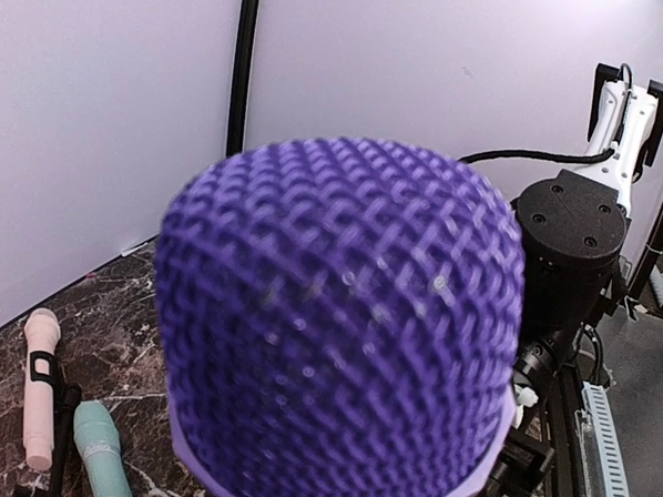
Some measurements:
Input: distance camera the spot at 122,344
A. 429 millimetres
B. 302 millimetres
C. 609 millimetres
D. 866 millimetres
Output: A. 429 millimetres
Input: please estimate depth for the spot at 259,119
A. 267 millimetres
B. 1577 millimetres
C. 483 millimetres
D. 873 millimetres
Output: D. 873 millimetres
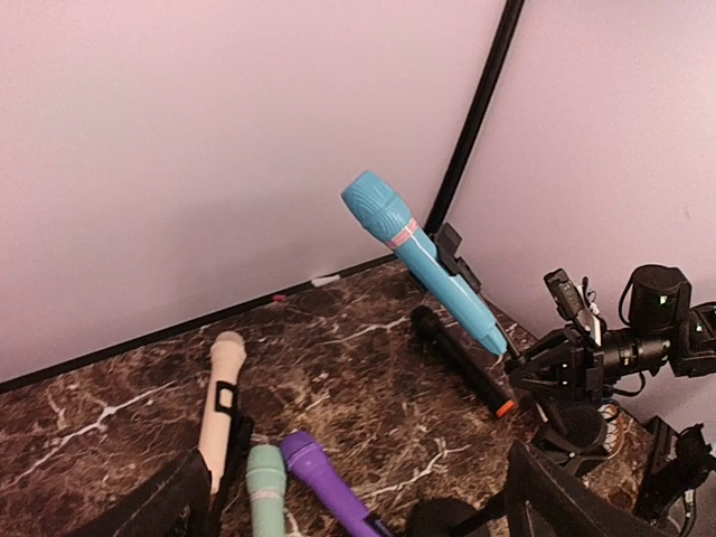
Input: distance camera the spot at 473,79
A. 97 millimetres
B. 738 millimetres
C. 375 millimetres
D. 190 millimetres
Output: B. 738 millimetres
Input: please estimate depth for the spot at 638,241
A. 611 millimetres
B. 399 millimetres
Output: A. 611 millimetres
